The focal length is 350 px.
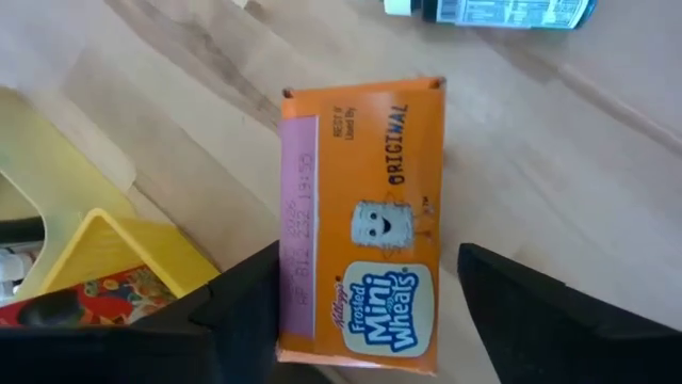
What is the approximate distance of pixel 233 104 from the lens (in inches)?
8.85

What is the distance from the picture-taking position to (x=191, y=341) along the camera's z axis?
0.051 metres

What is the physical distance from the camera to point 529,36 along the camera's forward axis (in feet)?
0.592

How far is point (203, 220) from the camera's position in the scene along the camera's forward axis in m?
0.234

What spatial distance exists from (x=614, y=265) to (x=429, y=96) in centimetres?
16.7

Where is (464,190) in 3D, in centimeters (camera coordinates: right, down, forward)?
(6.7, -0.3, 19.2)

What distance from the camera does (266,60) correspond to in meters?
0.218

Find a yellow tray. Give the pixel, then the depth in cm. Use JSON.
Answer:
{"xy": [112, 245], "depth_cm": 20.5}

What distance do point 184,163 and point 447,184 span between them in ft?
0.567

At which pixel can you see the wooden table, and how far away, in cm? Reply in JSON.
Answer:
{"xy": [555, 160], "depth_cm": 18.0}

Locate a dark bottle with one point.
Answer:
(496, 11)

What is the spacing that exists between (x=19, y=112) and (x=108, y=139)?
63mm

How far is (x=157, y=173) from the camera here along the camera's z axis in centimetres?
24.2

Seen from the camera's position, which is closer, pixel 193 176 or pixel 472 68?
pixel 472 68

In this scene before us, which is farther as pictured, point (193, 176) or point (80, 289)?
point (193, 176)

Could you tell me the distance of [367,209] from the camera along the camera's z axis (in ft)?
0.259

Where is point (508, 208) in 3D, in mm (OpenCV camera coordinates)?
(89, 7, 187)

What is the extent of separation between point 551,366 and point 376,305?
0.036 m

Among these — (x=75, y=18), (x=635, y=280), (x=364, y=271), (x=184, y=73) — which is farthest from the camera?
(x=75, y=18)

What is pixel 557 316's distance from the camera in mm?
64
